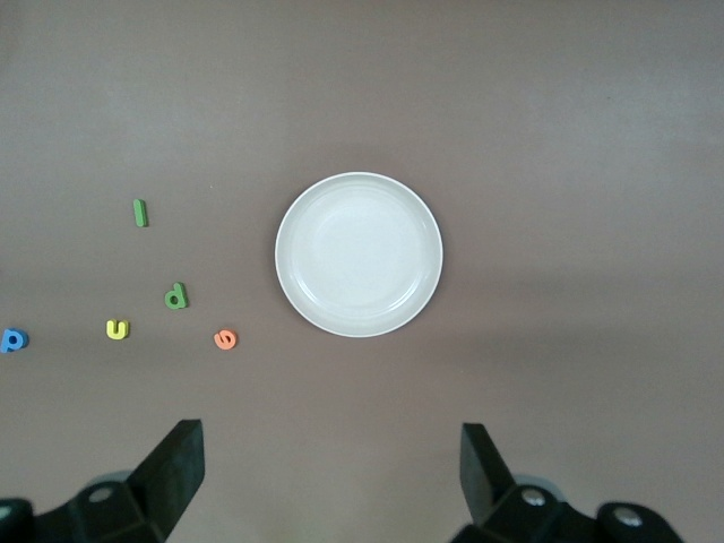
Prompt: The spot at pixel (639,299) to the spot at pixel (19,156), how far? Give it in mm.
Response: Roughly 783 mm

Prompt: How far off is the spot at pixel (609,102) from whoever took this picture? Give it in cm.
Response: Roughly 51.0 cm

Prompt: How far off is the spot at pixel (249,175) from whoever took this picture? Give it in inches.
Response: Roughly 20.6 in

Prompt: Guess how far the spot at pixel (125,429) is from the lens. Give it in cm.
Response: Roughly 58.7 cm

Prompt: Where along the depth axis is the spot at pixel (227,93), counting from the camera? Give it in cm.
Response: Roughly 50.4 cm

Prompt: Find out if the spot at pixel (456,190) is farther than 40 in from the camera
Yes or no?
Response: No

